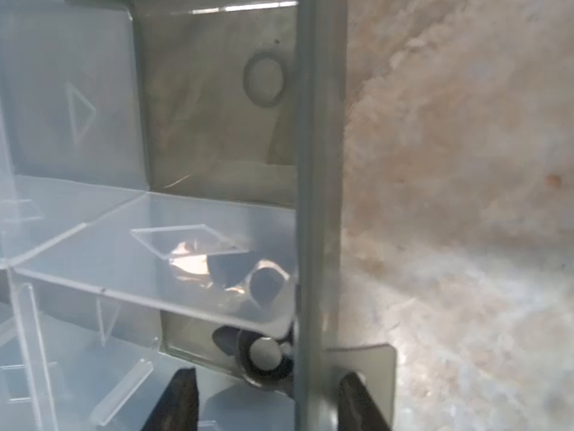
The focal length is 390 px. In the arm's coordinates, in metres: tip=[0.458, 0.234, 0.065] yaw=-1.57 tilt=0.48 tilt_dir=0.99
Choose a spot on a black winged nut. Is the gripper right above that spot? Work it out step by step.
Black winged nut: pixel (262, 356)
Spot straight below the gripper: (309, 298)
Offset right in the image ~ -0.015 m
Offset up in the image ~ -0.021 m
Image right, in the arm's axes = (cos(yaw), sin(yaw)) = (cos(-1.57), sin(-1.57)) = (0.001, -1.000)
Image up, in the arm's axes = (-sin(yaw), cos(yaw)) = (1.000, 0.001)
Move = offset right * image right + offset up * image up = -0.015 * (0.001, -1.000) + (-0.021) * (1.000, 0.001) = (-0.021, 0.015) m
Target = tip + move = (0.458, 0.234) + (-0.021, 0.015) = (0.437, 0.249) m
Distance to move = sqrt((-0.021)**2 + 0.015**2) = 0.026 m
Lined up (within 0.02 m)? 0.026 >= 0.02, so no
